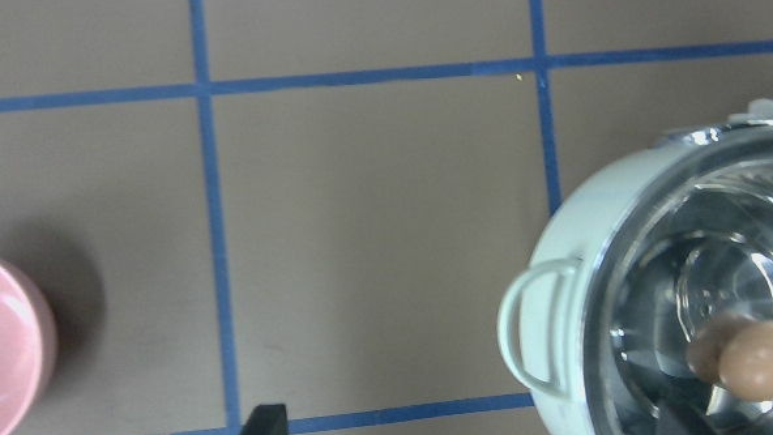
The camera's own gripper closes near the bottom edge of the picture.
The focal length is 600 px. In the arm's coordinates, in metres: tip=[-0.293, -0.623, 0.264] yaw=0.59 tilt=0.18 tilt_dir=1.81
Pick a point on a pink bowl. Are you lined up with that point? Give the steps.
Pink bowl: at (28, 324)
Spot straight below the gripper: (416, 306)
Offset right in the picture ≈ -0.259 m
Offset up in the picture ≈ -0.007 m
Picture right, in the arm's axes = (cos(yaw), sin(yaw)) = (cos(0.59), sin(0.59)) = (0.831, 0.556)
Picture up, in the arm's axes = (-sin(yaw), cos(yaw)) = (-0.556, 0.831)
Move = offset right × picture right + offset up × picture up = -0.259 × (0.831, 0.556) + (-0.007) × (-0.556, 0.831) = (-0.211, -0.150) m
New position = tip + move = (-0.293, -0.623) + (-0.211, -0.150) = (-0.504, -0.773) m
Length of the move = √((-0.211)² + (-0.150)²) = 0.259 m
Lined up (within 0.02 m)? 0.259 ≥ 0.02, so no
